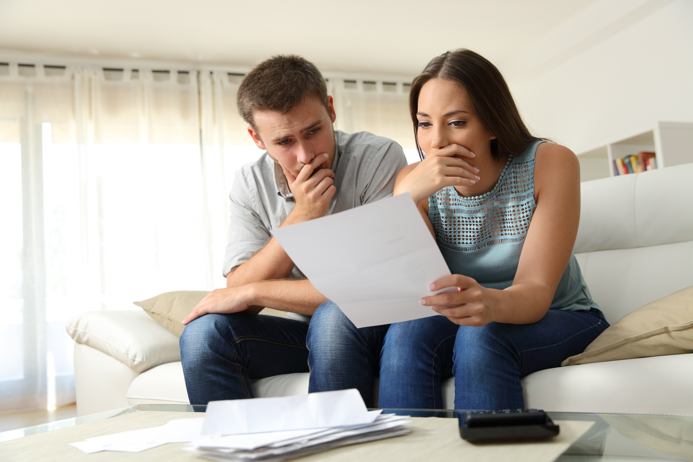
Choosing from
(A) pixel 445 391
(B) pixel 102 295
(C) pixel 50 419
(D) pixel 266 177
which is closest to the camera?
(A) pixel 445 391

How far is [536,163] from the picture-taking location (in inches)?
45.8

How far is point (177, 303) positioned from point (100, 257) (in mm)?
2185

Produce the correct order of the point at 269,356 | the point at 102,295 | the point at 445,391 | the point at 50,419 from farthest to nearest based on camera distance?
the point at 102,295, the point at 50,419, the point at 269,356, the point at 445,391

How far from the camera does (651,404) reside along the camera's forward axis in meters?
0.90

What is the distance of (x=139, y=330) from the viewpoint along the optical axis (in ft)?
5.66

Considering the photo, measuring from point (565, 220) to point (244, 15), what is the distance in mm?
2892

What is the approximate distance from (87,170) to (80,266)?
0.68 m

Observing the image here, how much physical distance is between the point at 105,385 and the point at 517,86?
391 cm

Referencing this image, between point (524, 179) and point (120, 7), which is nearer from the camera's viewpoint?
point (524, 179)

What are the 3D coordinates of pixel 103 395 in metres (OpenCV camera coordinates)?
(-0.84, 0.57, 1.81)

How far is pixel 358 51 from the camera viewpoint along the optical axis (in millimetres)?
4008

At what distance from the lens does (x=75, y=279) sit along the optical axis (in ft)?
11.8

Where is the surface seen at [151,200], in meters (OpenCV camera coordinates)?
(-1.43, -0.22, 3.82)

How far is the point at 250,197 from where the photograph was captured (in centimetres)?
161

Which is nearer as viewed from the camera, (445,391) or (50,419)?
(445,391)

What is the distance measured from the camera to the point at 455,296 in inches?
31.8

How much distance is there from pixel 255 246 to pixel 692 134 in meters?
2.61

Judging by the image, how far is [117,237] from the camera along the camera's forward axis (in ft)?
12.2

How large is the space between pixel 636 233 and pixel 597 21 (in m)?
2.48

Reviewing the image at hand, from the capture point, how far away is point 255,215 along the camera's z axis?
1.61m

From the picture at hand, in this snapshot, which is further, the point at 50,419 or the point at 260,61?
the point at 260,61

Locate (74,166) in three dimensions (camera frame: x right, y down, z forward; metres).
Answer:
(-1.93, -0.46, 3.70)
